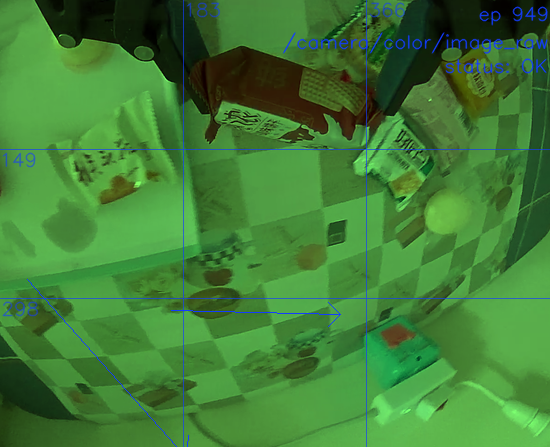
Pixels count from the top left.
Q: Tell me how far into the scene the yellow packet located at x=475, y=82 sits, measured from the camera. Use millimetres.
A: Roughly 187 mm.
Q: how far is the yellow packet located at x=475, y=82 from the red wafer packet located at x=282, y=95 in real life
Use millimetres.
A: Roughly 216 mm.
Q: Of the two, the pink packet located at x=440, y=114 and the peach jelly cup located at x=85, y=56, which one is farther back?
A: The pink packet.
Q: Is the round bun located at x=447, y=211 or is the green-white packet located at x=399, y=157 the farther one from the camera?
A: The round bun.
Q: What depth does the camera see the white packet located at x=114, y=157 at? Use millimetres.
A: Roughly 160 mm.
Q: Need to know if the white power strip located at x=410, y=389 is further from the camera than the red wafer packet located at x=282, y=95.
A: Yes.
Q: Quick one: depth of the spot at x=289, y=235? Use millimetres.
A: Roughly 248 mm.
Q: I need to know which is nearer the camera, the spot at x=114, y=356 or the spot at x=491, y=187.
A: The spot at x=114, y=356.
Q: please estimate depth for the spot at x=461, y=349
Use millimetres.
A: Roughly 347 mm.
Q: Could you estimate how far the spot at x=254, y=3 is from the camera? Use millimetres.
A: Roughly 155 mm.
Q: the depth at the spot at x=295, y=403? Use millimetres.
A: Roughly 344 mm.
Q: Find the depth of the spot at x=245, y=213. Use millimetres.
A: Roughly 227 mm.
